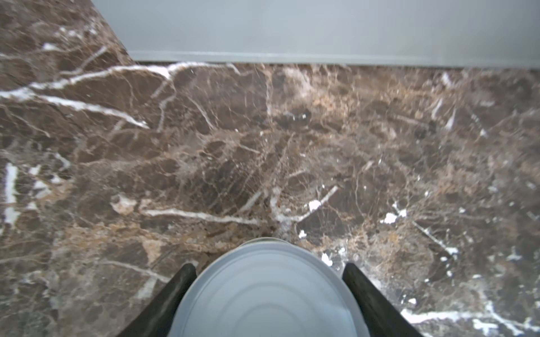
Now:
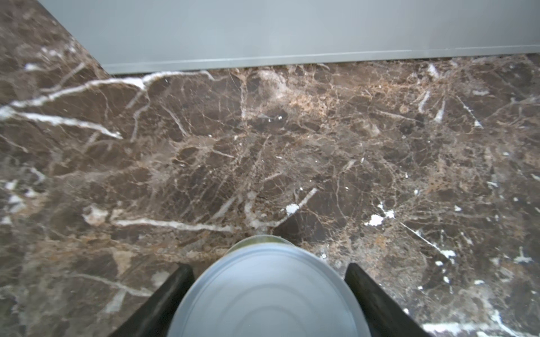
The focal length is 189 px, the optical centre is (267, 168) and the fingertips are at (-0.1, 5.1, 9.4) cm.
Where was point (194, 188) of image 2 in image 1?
[221, 181]
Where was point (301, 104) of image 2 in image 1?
[324, 104]
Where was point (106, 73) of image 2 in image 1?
[129, 60]
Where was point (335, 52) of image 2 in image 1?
[357, 54]
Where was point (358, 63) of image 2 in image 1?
[378, 67]
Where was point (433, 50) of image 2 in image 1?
[447, 60]
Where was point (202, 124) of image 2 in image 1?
[229, 118]
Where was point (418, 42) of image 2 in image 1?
[436, 52]
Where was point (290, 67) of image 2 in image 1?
[314, 67]
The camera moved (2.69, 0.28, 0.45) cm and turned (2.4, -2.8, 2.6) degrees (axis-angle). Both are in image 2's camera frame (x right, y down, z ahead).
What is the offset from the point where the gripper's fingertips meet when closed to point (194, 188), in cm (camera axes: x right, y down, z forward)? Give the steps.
Same point in image 1: (221, 181)
Lens distortion: small
Without the rotation = (221, 181) rotated by (-2.4, 2.8, -2.6) degrees = (231, 191)
Disparity in x = 231 − 194 = 37 px
Pixels from centre = 231 − 267 = -36 px
Depth = (focal length × move right − pixels from centre × move ahead) ÷ disparity = (189 × 2.69 − (-36) × 0.45) ÷ 37 = (508.41 − (-16.2)) ÷ 37 = 524.61 ÷ 37 = 14.2 cm
Right of the camera = (x − centre x) × depth ÷ focal length = (194 − 267) × 14.2 ÷ 189 = -5.5 cm
Down from the camera = (y − centre y) × depth ÷ focal length = (188 − 168) × 14.2 ÷ 189 = 1.5 cm
From the fingertips = (right, down, depth) − fingertips = (-5.5, 1.5, 14.2) − (-0.1, 5.1, 9.4) = (-5.4, -3.6, 4.8) cm
Would closing now pinch that exact spot? no
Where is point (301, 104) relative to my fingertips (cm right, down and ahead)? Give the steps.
Same point in image 1: (324, 104)
Lens distortion: small
Without the rotation = (324, 104) rotated by (-2.4, 2.8, -2.6) degrees = (331, 109)
Disparity in x = 331 − 301 = 30 px
Pixels from centre = 331 − 267 = 64 px
Depth = (focal length × move right − pixels from centre × move ahead) ÷ disparity = (189 × 2.69 − 64 × 0.45) ÷ 30 = (508.41 − 28.8) ÷ 30 = 479.61 ÷ 30 = 16.0 cm
Right of the camera ≈ 2.8 cm
Down from the camera ≈ -5.0 cm
From the fingertips = (right, down, depth) − fingertips = (2.8, -5.0, 16.0) − (-0.1, 5.1, 9.4) = (2.9, -10.1, 6.6) cm
Would closing now pinch that exact spot? no
